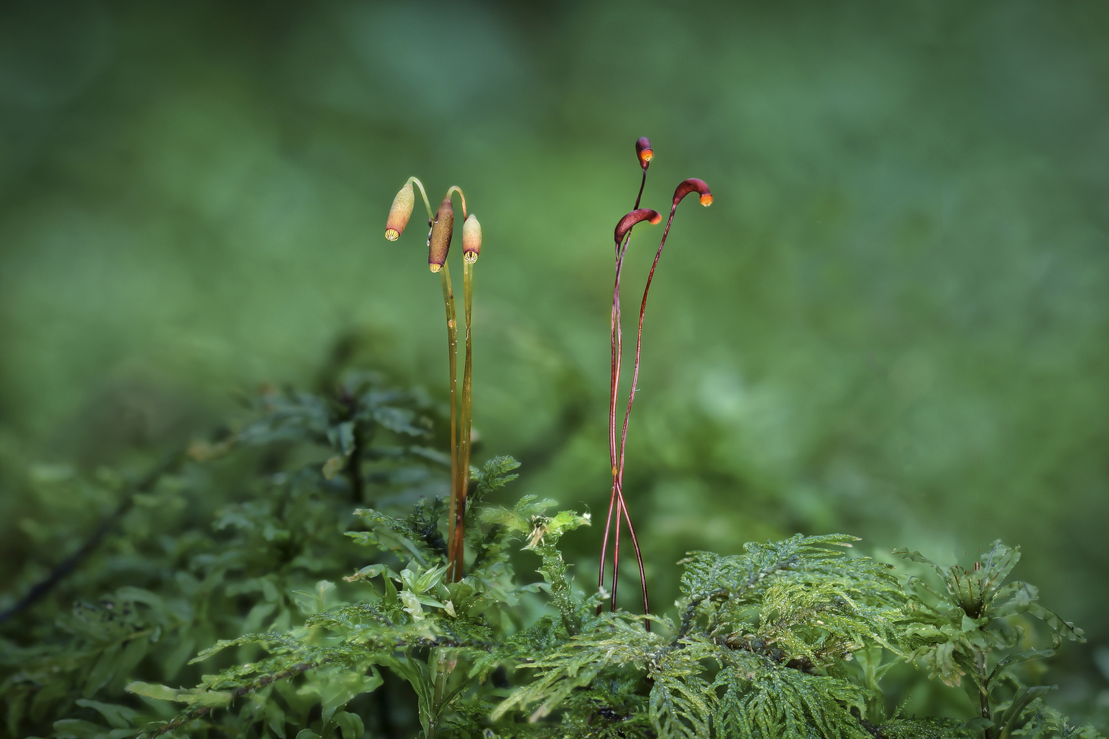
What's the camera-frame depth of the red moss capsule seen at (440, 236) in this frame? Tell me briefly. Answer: 4.3 centimetres.
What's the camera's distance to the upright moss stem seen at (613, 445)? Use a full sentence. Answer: The camera is 5.0 centimetres from the upright moss stem seen at (613, 445).
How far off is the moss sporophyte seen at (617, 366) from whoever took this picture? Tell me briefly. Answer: Roughly 4.9 centimetres.
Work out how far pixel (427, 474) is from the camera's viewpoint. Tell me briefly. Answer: It's about 6.3 centimetres away.
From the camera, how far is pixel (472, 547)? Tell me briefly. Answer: Around 4.9 centimetres.
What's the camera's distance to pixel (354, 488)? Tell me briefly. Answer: Estimated at 6.3 centimetres.
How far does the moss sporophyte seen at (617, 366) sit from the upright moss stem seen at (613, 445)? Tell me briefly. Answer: roughly 0.5 centimetres
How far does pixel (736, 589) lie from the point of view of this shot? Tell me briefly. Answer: That's 4.5 centimetres.
